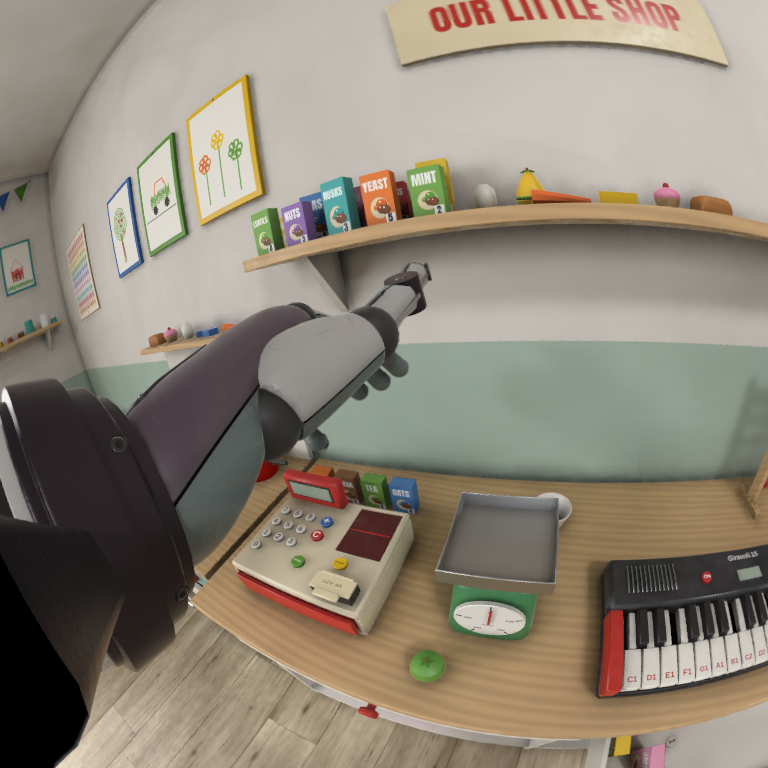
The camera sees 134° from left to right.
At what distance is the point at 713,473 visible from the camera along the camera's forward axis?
42.7cm

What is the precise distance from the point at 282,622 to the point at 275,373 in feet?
1.652

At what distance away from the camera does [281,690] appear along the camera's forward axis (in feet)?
2.382

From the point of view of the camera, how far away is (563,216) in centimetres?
29.9

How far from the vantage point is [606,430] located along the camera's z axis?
1.672 ft

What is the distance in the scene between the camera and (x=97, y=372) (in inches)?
56.20

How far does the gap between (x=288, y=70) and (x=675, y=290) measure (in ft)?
2.700

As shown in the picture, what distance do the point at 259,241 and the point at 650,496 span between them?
86.8cm

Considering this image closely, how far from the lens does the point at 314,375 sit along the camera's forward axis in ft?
0.290

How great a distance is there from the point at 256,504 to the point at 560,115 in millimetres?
949

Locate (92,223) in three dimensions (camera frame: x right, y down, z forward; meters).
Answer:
(-1.269, -0.699, 0.903)

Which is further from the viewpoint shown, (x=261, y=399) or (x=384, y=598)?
(x=384, y=598)

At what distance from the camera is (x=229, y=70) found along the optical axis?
456 mm

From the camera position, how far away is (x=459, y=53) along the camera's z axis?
1.073ft

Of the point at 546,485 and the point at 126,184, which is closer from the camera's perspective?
the point at 546,485

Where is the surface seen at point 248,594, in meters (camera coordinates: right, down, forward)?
(-0.232, 0.361, 0.449)

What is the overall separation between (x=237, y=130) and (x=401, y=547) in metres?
0.883

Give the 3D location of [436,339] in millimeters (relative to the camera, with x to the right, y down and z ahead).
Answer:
(94, -79, 577)

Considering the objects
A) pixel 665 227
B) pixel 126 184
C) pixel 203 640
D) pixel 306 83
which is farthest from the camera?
pixel 203 640

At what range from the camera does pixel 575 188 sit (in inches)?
14.76

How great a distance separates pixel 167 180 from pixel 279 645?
1080mm

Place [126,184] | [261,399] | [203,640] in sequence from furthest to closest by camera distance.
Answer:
[203,640] → [126,184] → [261,399]

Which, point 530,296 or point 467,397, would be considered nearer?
point 530,296
